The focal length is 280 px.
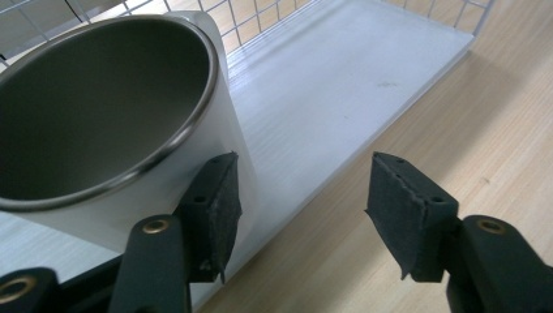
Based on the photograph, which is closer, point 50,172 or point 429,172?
point 50,172

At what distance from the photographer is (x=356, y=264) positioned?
0.545ft

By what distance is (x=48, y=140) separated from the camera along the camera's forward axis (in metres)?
0.127

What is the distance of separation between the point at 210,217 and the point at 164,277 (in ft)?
0.067

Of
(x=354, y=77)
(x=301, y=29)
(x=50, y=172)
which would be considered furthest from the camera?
(x=301, y=29)

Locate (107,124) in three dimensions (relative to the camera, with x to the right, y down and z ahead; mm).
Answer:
(-84, -16, 140)

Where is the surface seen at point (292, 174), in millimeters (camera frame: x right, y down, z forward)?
(11, 11, 187)

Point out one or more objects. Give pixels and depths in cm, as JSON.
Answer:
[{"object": "cup", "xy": [98, 98], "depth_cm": 13.0}]

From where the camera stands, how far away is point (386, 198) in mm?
90

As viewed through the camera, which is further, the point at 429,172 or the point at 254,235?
the point at 429,172

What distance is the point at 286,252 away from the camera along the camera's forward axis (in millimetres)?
174

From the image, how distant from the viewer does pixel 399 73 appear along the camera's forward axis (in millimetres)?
227

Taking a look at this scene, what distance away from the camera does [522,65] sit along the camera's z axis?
236mm

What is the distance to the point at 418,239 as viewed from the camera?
0.074 m

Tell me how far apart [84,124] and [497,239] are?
15.8 cm

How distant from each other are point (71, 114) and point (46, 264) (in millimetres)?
103

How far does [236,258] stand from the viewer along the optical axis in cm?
16.3

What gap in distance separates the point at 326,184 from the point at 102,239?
0.135 meters
